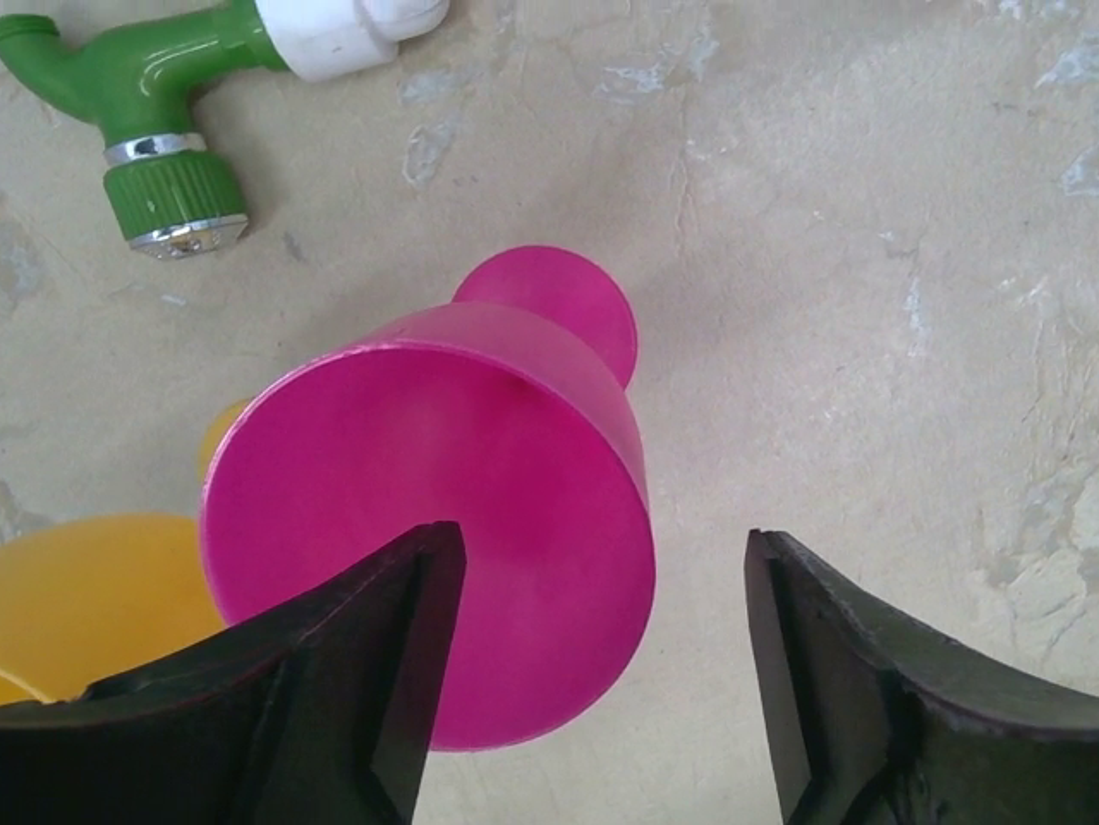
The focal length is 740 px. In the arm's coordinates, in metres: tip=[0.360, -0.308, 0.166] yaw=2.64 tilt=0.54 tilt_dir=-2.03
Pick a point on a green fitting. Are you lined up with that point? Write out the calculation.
Green fitting: pixel (122, 81)
Spot straight below the gripper: (628, 369)
Error right in the picture ≈ -0.160 m
Error up in the picture ≈ 0.100 m
Picture right, in the arm's axes = (cos(yaw), sin(yaw)) = (cos(2.64), sin(2.64)) = (-0.877, 0.481)
Picture up, in the arm's axes = (-sin(yaw), cos(yaw)) = (-0.481, -0.877)
Move = error right * picture right + error up * picture up = -0.160 * (-0.877, 0.481) + 0.100 * (-0.481, -0.877) = (0.092, -0.165) m
New position = tip + move = (0.360, -0.308) + (0.092, -0.165) = (0.452, -0.473) m
Length of the move = sqrt(0.092^2 + (-0.165)^2) = 0.189 m
Lined up (within 0.02 m)? 0.189 >= 0.02, so no
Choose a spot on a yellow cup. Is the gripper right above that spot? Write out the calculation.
Yellow cup: pixel (81, 602)
Spot straight below the gripper: (628, 369)
Error right in the picture ≈ -0.119 m
Error up in the picture ≈ -0.022 m
Picture right, in the arm's axes = (cos(yaw), sin(yaw)) = (cos(2.64), sin(2.64)) = (-0.877, 0.481)
Picture up, in the arm's axes = (-sin(yaw), cos(yaw)) = (-0.481, -0.877)
Move = error right * picture right + error up * picture up = -0.119 * (-0.877, 0.481) + (-0.022) * (-0.481, -0.877) = (0.115, -0.038) m
New position = tip + move = (0.360, -0.308) + (0.115, -0.038) = (0.475, -0.346) m
Length of the move = sqrt(0.115^2 + (-0.038)^2) = 0.121 m
Lined up (within 0.02 m)? 0.121 >= 0.02, so no
